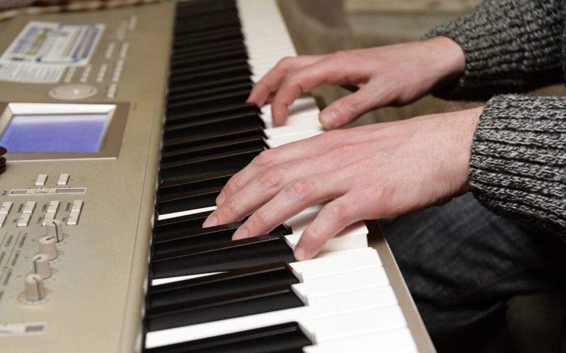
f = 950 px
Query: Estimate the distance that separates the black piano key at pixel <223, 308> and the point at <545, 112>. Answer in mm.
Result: Looks like 239 mm.
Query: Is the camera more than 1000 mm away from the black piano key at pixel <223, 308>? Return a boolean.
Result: False
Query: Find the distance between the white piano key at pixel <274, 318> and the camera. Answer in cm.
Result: That's 52.7 cm.
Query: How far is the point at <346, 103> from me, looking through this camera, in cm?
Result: The point at <346, 103> sits about 74.3 cm away.
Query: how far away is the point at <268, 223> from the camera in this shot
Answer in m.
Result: That's 0.589 m.
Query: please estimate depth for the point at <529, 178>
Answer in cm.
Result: It's about 58.7 cm away.
